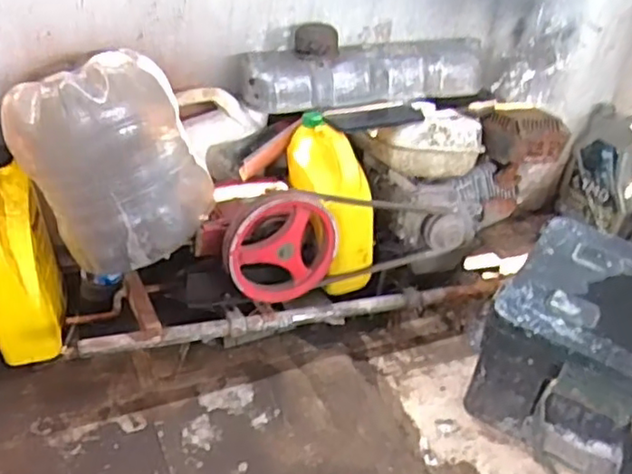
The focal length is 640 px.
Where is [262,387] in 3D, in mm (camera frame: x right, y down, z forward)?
(-91, 255, 1088)

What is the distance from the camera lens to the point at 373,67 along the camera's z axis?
3.773 feet

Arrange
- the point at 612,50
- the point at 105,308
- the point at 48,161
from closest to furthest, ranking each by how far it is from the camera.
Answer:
the point at 48,161, the point at 105,308, the point at 612,50

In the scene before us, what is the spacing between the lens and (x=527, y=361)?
38.93 inches

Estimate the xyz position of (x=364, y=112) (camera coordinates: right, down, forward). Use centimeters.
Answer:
(9.1, -23.3, 120.4)

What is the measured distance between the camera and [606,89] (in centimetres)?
153.2

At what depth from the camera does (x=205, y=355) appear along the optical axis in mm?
1128

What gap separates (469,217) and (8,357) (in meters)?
0.850

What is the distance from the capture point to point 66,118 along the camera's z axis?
856 mm

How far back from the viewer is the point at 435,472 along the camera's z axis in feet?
3.296

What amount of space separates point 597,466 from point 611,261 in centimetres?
35.1

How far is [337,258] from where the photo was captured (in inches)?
43.33

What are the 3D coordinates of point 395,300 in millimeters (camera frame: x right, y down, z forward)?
(144, 116, 1173)

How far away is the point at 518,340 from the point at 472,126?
39.5cm

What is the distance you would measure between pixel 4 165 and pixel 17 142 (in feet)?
0.573

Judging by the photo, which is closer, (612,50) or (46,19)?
(46,19)

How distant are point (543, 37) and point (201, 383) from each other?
1.004 m

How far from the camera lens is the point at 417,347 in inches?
48.71

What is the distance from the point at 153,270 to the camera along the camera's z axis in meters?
1.214

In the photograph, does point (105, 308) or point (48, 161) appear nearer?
point (48, 161)

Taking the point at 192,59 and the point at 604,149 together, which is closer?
the point at 192,59

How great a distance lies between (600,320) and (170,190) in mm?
693

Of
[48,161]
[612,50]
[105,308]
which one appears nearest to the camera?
[48,161]
